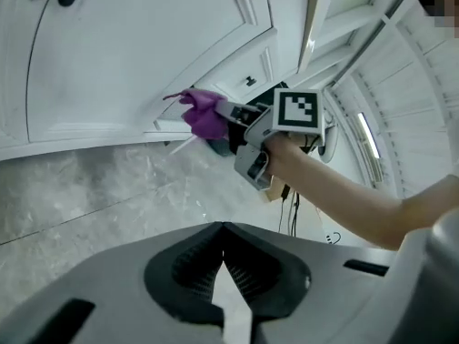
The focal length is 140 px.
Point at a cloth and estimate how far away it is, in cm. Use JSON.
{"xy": [205, 123], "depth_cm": 26.9}
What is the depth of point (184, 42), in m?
0.179
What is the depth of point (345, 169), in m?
3.420
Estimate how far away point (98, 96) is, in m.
0.178
